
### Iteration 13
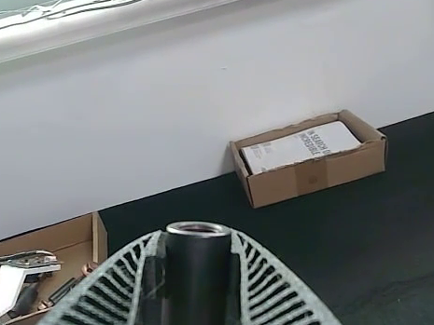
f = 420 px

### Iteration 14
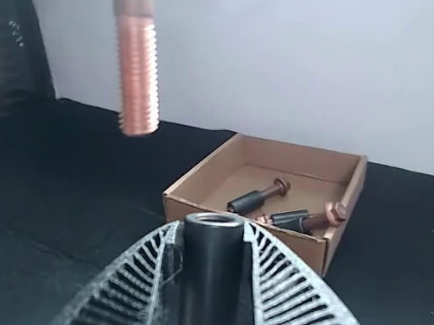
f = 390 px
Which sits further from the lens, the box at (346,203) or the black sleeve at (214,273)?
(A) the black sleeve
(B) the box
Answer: (B)
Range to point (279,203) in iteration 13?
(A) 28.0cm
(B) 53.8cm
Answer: (B)
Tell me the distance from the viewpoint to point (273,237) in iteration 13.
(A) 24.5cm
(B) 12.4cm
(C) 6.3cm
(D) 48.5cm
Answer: (D)
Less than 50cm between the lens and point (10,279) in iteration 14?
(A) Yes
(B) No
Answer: (A)
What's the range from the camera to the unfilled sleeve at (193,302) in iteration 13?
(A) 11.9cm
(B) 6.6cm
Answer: (A)
